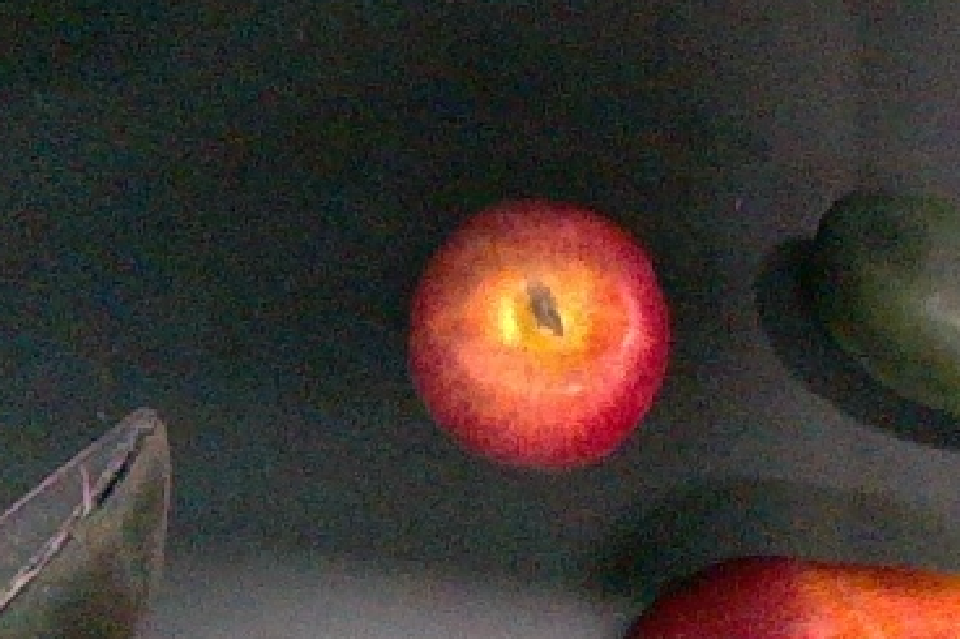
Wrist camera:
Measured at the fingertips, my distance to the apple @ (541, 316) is sixteen centimetres.
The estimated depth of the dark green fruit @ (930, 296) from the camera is twenty-eight centimetres.
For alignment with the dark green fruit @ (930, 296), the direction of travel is right.
